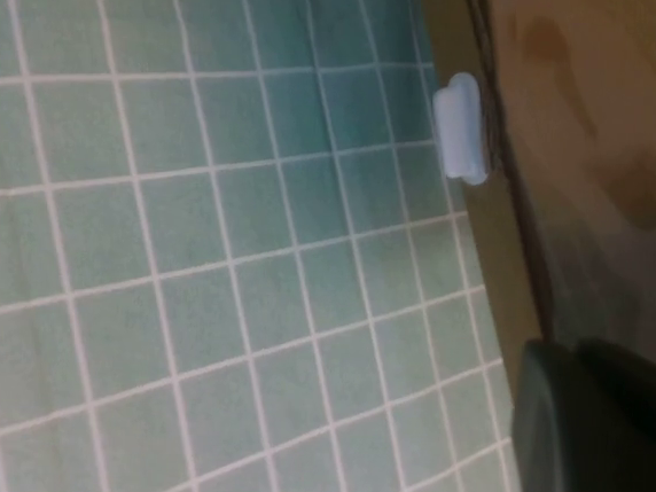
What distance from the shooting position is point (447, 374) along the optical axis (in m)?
0.44

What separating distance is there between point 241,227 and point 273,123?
6.7 cm

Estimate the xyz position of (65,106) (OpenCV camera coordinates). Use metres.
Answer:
(-0.124, -0.066, 0.328)

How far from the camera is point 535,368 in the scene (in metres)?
0.10

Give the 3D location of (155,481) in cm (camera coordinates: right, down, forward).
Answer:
(-8.1, 11.0, 32.1)

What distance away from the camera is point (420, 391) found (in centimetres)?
42.8

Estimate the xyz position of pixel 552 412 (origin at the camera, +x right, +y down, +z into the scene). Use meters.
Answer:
(0.026, 0.020, 0.083)

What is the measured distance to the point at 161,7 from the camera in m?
0.37

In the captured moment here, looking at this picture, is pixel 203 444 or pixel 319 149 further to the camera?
pixel 319 149

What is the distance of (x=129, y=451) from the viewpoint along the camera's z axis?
12.45 inches

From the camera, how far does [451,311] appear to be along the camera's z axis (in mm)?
456

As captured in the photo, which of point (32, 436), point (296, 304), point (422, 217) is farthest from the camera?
point (422, 217)

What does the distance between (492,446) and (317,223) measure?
192 millimetres

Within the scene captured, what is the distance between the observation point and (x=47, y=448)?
0.30 meters

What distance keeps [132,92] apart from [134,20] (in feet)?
0.13

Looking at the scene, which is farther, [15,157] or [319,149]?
[319,149]

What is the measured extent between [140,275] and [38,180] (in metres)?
0.06

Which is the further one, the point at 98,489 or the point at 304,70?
the point at 304,70

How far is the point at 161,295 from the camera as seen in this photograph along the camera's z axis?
0.34 m

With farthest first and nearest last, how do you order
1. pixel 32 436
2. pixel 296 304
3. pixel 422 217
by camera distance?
pixel 422 217 > pixel 296 304 > pixel 32 436

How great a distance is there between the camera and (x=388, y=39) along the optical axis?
46.3 centimetres

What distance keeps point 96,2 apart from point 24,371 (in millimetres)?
183
